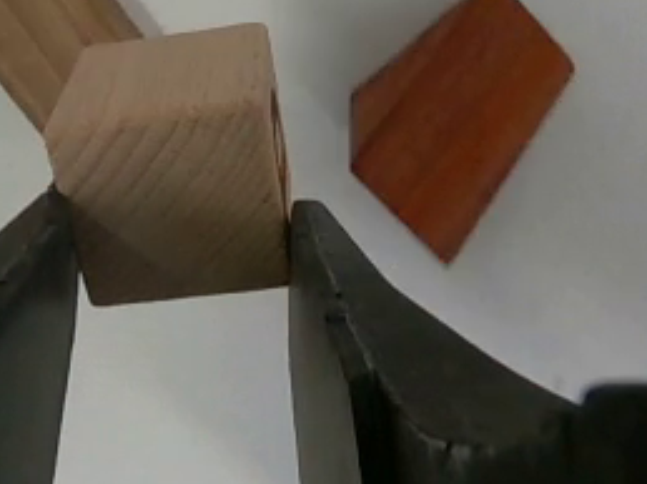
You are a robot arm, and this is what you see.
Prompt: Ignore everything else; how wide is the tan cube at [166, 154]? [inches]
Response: 1.2

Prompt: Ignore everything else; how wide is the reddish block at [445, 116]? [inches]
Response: 1.3

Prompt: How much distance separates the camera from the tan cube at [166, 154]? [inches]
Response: 5.2

